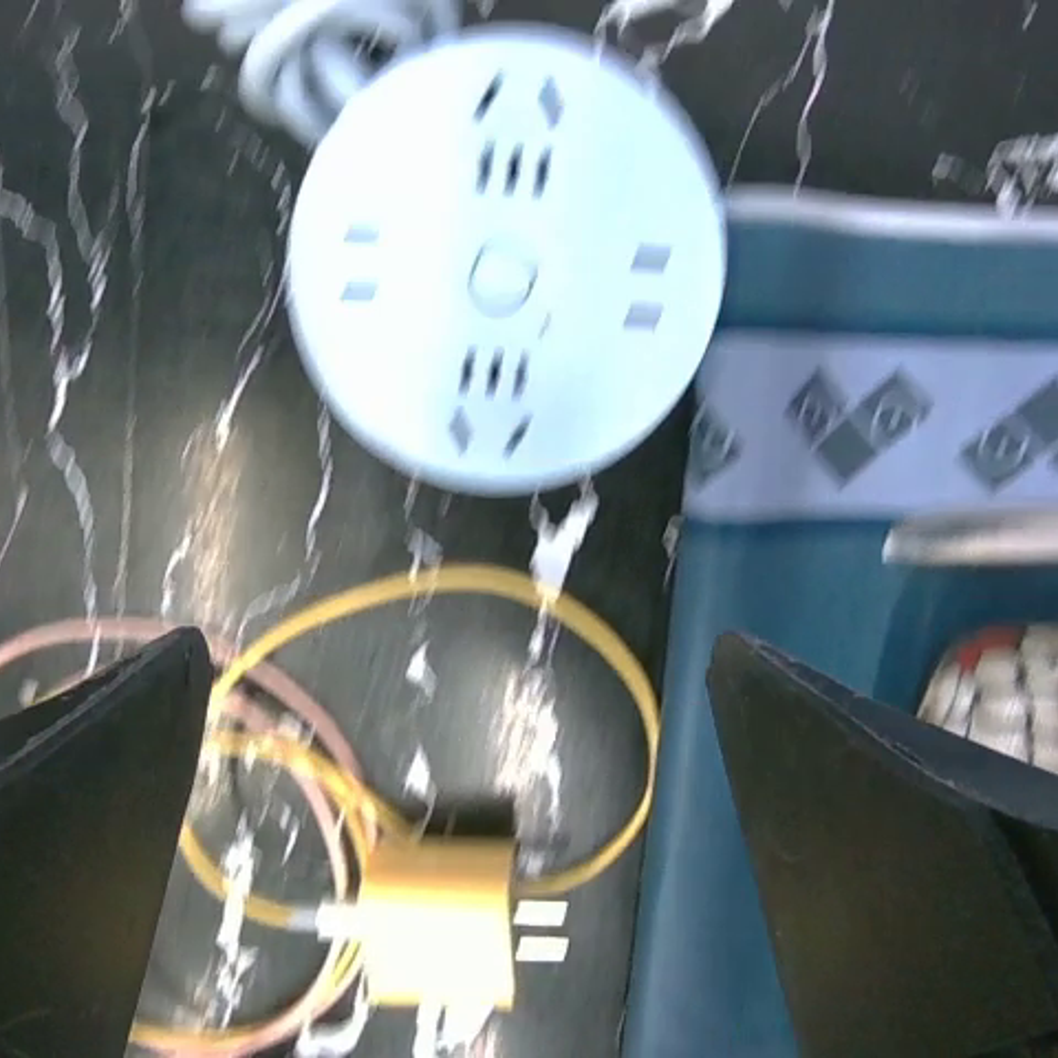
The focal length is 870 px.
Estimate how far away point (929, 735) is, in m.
0.10
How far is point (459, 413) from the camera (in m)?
0.21
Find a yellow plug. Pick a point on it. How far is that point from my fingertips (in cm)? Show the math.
Where the fingertips would meet: at (456, 651), depth: about 14.9 cm
Yellow plug: at (437, 893), depth: about 23.6 cm
Forward = object depth - fingertip depth = 23.6 - 14.9 = 8.7 cm
Right of the fingertips: about -0.6 cm
Down from the fingertips: about 7.8 cm
Straight-line distance = sqrt(forward^2 + right^2 + down^2) = sqrt(8.7^2 + (-0.6)^2 + 7.8^2) = 11.7 cm
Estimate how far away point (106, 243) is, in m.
0.24
